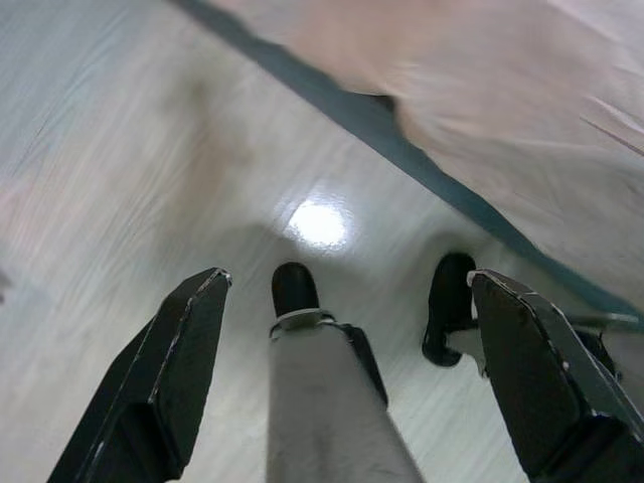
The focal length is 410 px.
range to the floor at (100, 150):
59.9 cm.
range to the spot at pixel (161, 248):
62.8 cm.
range to the spot at pixel (543, 405):
7.6 cm.
